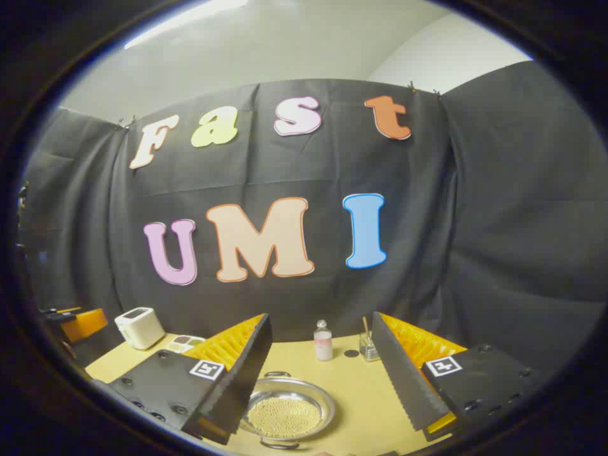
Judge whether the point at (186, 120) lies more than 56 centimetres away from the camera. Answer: yes
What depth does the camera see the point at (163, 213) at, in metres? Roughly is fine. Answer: about 0.75 metres
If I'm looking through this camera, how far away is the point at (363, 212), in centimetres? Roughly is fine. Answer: about 80 centimetres
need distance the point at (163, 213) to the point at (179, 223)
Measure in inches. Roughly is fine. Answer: about 5 inches
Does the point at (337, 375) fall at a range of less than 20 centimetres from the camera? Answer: no
